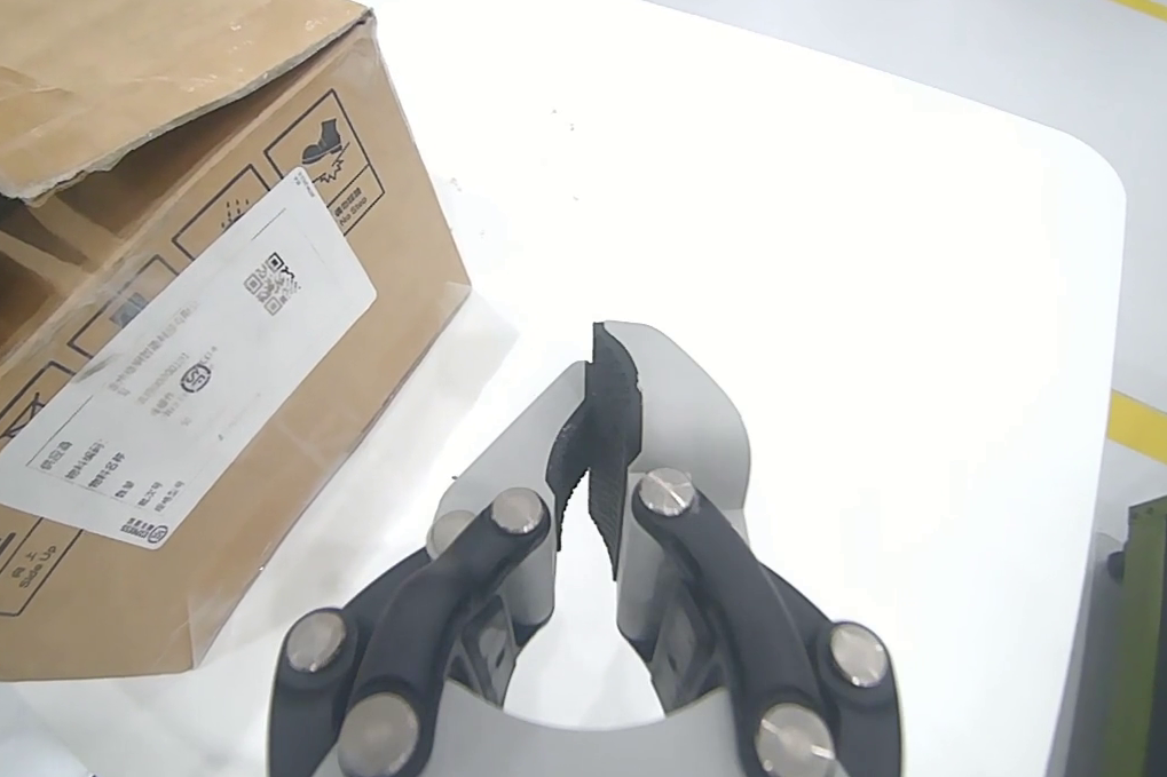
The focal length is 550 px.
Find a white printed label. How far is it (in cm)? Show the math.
Pixel: (174, 378)
Opposite edges: (58, 521), (343, 235)
Span in pixels = sqrt((343 - 58)^2 + (521 - 235)^2) = 404 px
Real span: about 12.8 cm
Distance from the camera = focal length * real span / span in pixels = 550 * 12.8 / 404 = 17.4 cm
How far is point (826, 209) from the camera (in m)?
0.339
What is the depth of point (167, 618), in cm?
21.9
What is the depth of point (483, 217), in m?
0.348
